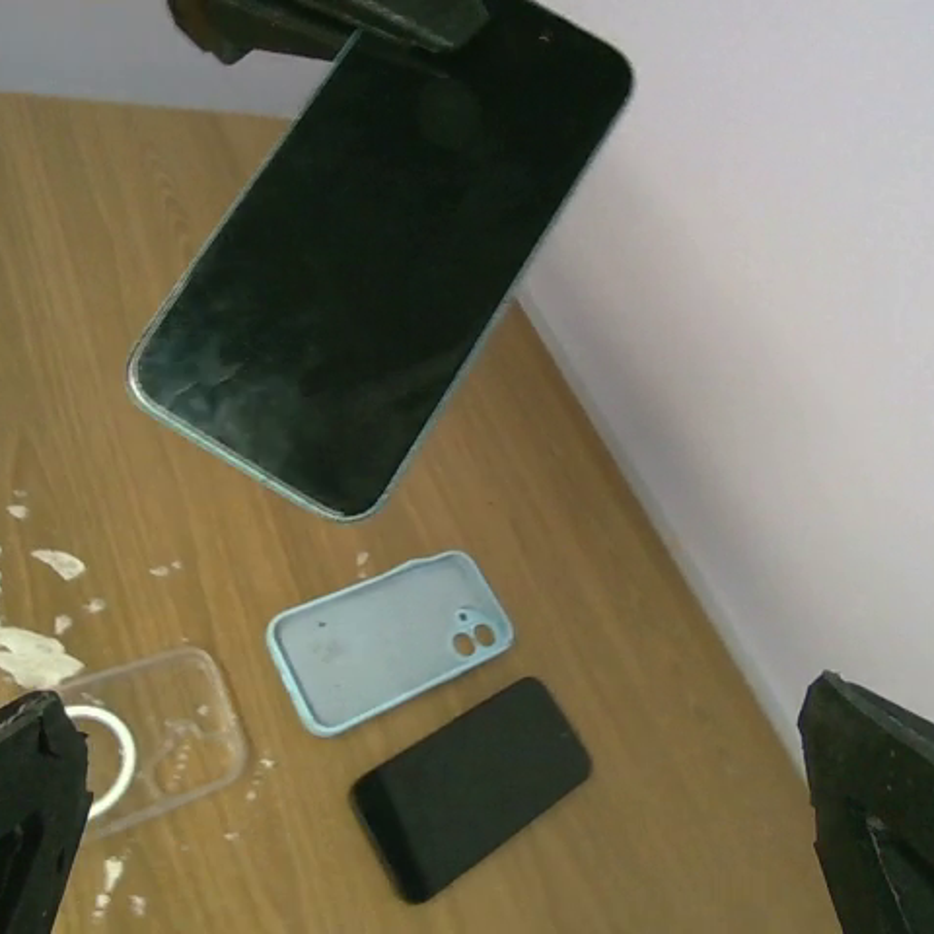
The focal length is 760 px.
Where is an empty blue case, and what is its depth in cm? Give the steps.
Position in the image: (394, 639)
Edge pixels: (362, 581), (417, 695)
Size in pixels = √((417 − 362)² + (695 − 581)²) = 127 px
True size ≈ 7.8 cm
Distance = focal length × true size ÷ size in pixels = 760 × 7.8 ÷ 127 = 46.7 cm
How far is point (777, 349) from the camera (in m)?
0.544
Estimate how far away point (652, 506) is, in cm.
65.1
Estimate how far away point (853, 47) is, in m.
0.467
